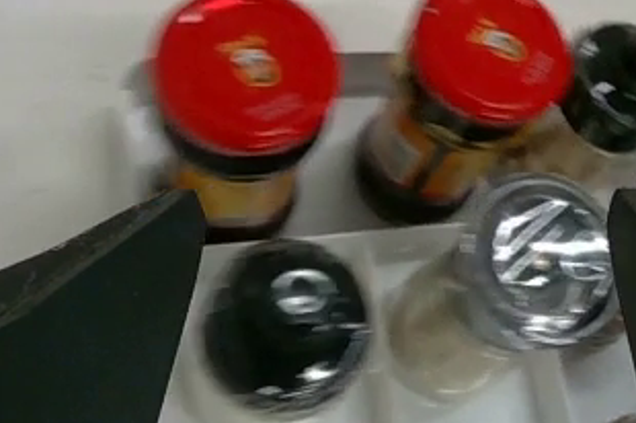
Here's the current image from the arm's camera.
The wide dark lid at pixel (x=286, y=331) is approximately 5.3 cm in width.
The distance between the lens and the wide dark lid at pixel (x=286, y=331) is 25.7 cm.
